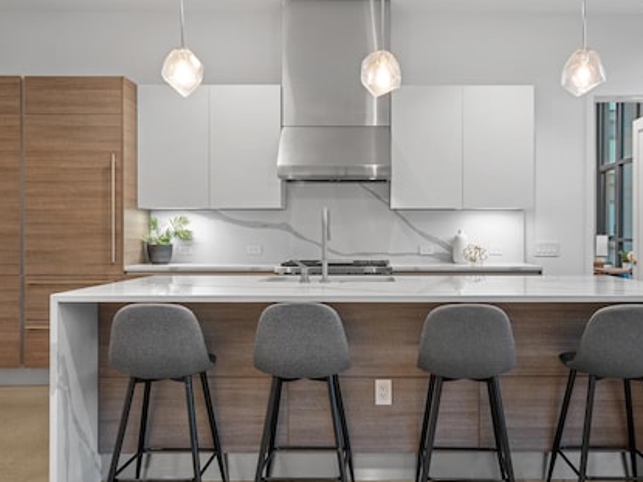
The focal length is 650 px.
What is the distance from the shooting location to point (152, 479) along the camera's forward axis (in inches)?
116

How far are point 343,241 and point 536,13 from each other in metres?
2.52

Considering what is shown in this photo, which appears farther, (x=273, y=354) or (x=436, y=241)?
(x=436, y=241)

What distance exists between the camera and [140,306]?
2.59m

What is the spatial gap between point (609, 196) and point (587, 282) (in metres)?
4.86

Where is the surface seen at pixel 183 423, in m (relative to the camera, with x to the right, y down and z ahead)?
(-0.63, 0.84, 3.04)

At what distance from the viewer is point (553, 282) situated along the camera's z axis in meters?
3.15

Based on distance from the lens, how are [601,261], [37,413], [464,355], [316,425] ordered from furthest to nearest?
1. [601,261]
2. [37,413]
3. [316,425]
4. [464,355]

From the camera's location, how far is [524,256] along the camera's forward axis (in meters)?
5.38

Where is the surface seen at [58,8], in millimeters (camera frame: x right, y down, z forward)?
(-2169, -1927, 5591)

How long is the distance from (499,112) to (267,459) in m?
3.38

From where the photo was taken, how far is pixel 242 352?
302 cm

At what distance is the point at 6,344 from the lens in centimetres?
500

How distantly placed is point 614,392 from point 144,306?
2.11 metres

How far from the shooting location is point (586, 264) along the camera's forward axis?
5309 mm

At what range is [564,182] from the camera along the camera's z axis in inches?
211

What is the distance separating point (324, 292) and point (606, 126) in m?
6.04

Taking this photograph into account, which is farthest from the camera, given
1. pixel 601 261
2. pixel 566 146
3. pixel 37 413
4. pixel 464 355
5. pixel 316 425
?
pixel 601 261

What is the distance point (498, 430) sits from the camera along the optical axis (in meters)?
2.64

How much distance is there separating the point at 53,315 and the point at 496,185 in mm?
3469

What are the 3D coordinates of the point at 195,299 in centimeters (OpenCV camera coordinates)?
(-50, 24, 264)

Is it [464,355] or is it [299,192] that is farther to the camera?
[299,192]
